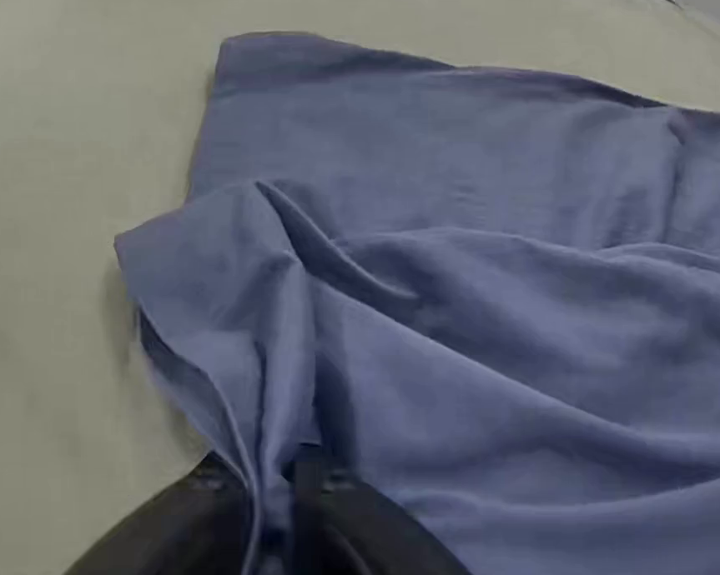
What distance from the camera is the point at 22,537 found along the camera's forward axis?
9.7 cm

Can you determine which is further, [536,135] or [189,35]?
[189,35]

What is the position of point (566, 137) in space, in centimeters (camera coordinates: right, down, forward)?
(11.2, -7.6, 23.2)

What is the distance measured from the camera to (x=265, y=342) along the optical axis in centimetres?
12.5

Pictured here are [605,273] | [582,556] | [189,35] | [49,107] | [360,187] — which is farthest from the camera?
[189,35]

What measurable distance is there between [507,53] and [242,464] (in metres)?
0.368

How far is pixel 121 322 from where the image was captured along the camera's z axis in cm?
14.6

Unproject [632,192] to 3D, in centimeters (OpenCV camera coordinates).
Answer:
(13.6, -4.3, 21.0)

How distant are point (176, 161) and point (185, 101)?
0.059 m

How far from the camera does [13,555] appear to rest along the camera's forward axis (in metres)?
0.093

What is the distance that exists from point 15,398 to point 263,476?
0.091 meters

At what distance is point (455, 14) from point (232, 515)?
44.8 cm

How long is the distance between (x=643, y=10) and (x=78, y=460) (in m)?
0.896

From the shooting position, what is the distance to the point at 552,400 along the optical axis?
138 mm

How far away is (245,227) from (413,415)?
0.075m

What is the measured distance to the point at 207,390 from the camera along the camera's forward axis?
4.59 inches

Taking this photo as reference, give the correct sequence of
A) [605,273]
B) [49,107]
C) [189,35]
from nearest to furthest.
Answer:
[605,273] < [49,107] < [189,35]

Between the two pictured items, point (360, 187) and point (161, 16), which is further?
point (161, 16)

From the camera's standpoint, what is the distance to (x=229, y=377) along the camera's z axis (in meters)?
0.117

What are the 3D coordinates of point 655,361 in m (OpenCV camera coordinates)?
(0.110, 0.028, 0.156)

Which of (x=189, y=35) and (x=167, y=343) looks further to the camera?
(x=189, y=35)

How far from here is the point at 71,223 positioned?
172mm

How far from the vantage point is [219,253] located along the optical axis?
0.140 m
